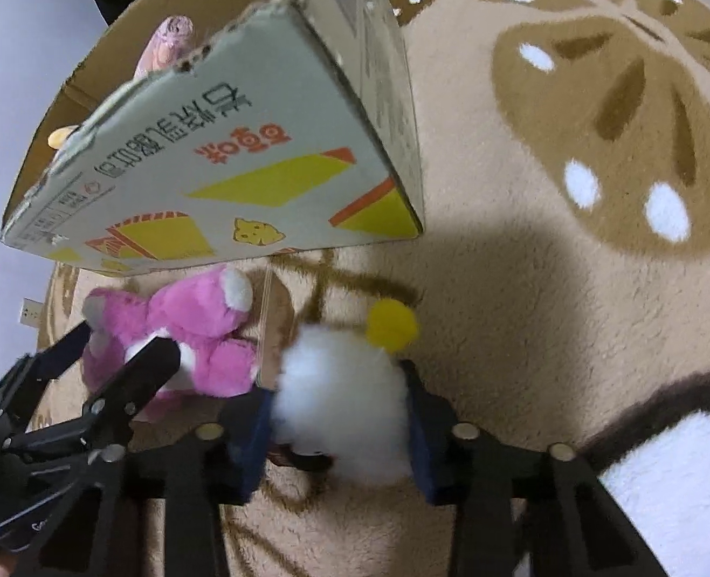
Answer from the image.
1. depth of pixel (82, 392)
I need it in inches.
7.8 inches, roughly.
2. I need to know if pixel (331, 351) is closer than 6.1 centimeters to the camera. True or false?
false
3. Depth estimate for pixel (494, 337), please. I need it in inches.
Estimated at 4.4 inches.
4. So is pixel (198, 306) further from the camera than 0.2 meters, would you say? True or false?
false
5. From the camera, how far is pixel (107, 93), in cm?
Close to 17.5 centimeters.
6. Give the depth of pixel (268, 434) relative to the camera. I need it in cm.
Maybe 9.1 centimeters.
